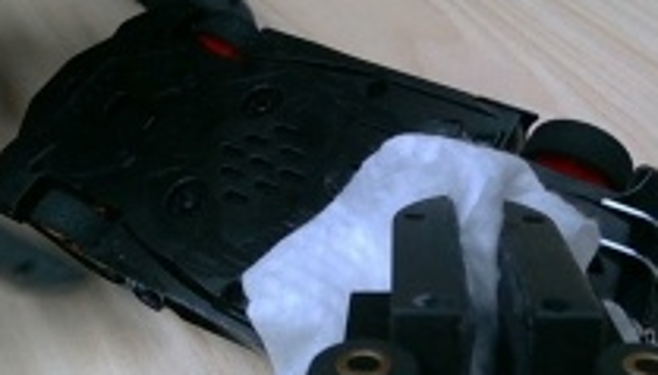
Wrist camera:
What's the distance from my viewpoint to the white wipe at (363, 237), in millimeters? It's about 93mm away.
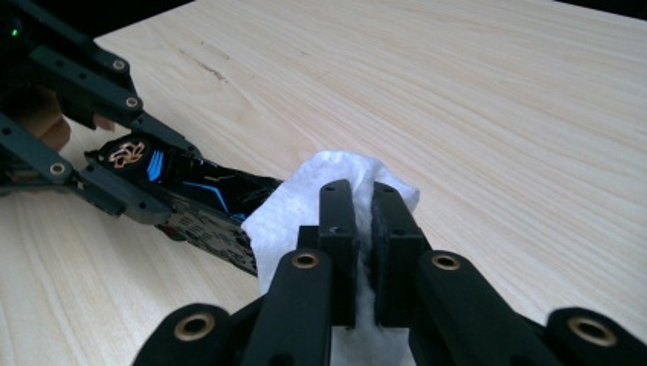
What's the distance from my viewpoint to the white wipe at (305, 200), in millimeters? It's about 93mm away.
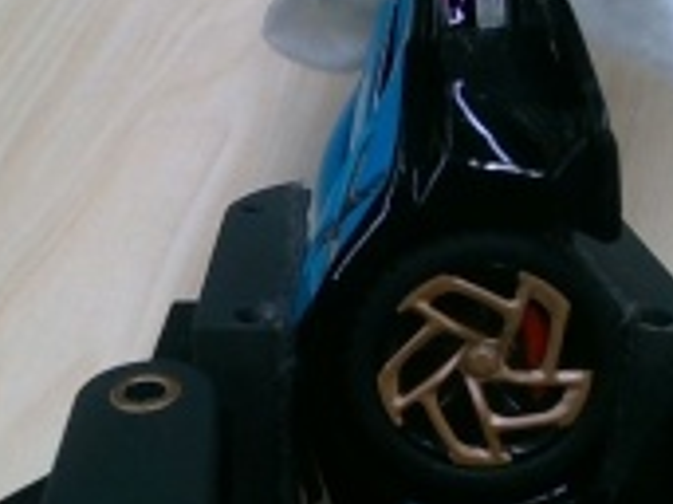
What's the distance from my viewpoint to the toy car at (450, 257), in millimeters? It's about 77mm away.
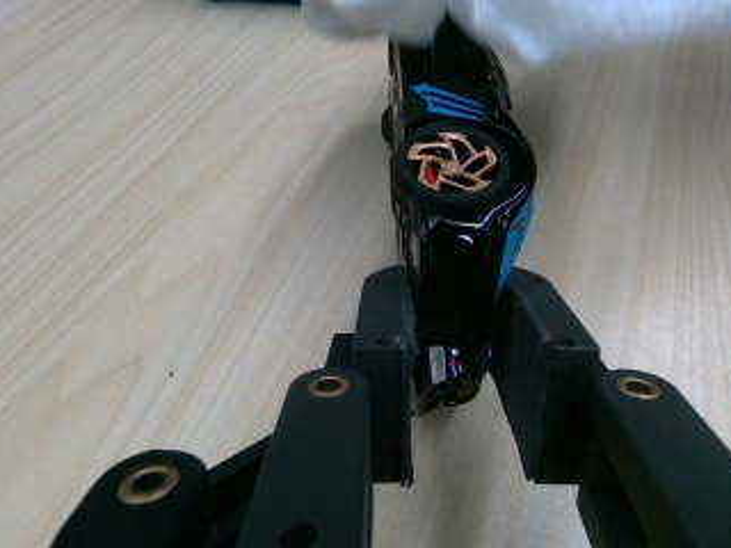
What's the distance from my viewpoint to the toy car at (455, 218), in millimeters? It's about 78mm away.
